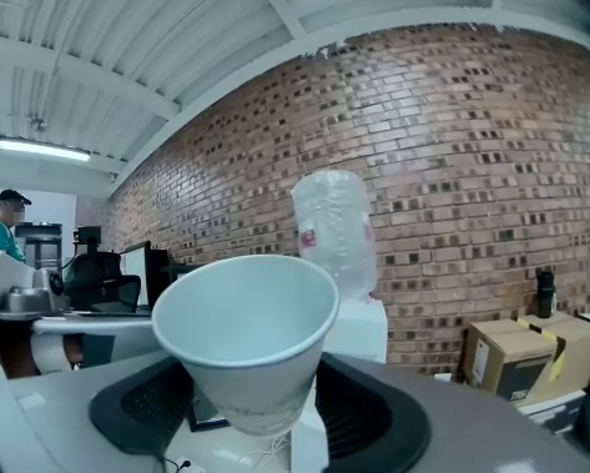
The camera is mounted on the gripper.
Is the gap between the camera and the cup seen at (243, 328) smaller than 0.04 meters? no
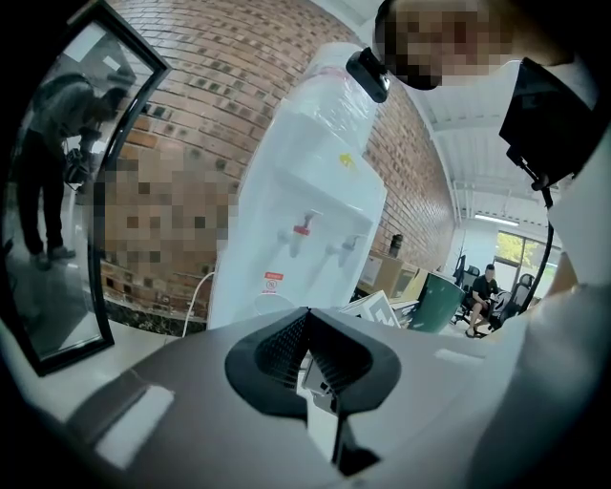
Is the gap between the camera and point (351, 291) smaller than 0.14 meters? no
